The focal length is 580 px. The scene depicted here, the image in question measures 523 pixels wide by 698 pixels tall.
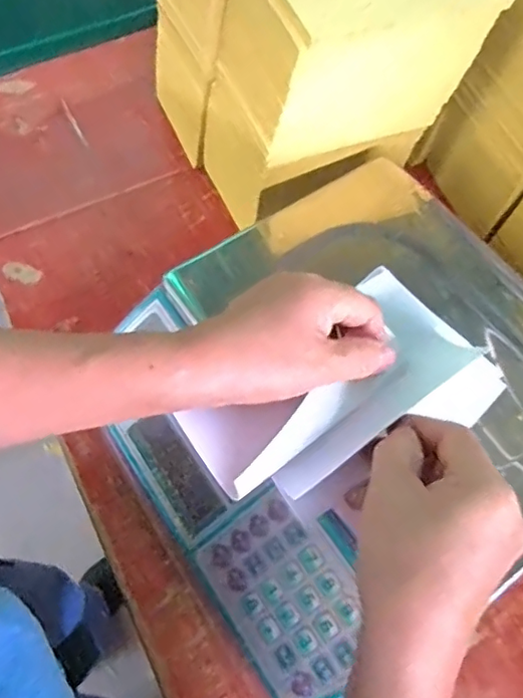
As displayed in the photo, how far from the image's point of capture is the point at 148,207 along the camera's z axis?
580 mm

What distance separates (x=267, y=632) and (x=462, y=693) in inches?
5.97

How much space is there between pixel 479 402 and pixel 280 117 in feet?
0.817

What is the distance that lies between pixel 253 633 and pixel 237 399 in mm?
175

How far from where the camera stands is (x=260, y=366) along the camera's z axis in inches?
11.74

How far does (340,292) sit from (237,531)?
18.0 cm

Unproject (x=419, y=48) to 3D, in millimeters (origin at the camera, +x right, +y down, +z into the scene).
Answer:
(115, -221, 419)

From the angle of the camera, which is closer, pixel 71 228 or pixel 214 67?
pixel 214 67

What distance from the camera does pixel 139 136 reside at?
0.630 m

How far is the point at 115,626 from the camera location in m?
1.195

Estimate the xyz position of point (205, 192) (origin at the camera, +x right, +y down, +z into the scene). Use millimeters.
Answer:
(-59, -162, 586)

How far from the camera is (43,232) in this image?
0.560 m

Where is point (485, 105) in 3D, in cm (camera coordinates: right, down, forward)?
(19.8, -21.7, 51.3)

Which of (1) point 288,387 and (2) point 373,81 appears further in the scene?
(2) point 373,81

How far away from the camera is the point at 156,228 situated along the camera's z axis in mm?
570

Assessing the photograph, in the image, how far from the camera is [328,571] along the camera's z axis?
373 millimetres

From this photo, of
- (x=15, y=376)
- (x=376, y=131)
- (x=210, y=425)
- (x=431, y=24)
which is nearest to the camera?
(x=15, y=376)

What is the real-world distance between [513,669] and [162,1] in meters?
0.631

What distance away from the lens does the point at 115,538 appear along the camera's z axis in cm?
44.2

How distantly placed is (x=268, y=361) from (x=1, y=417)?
14.0cm

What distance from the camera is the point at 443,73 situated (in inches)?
17.71

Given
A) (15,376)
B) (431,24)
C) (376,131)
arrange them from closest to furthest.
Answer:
(15,376) < (431,24) < (376,131)

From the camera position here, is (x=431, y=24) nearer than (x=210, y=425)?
No
